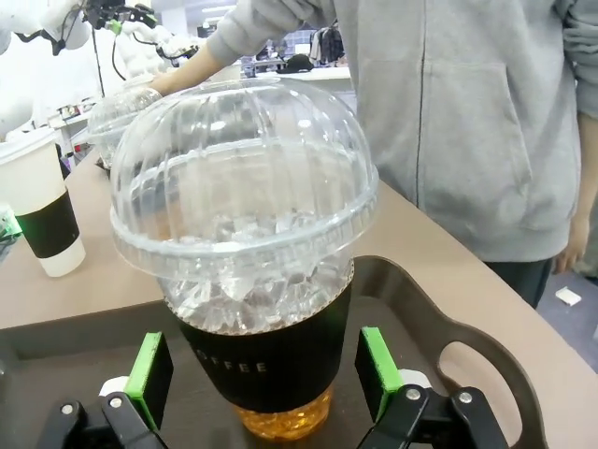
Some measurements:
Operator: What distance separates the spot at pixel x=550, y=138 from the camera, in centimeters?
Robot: Roughly 32.1 centimeters
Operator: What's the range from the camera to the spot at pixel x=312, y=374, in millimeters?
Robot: Roughly 109 millimeters
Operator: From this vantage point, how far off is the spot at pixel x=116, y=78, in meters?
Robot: Roughly 2.209 meters
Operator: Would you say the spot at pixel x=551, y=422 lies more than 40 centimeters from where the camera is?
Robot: No
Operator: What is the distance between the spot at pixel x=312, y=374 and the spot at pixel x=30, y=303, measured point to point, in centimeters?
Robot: Roughly 35.5 centimeters
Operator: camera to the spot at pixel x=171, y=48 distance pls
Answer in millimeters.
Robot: Roughly 2126 millimeters
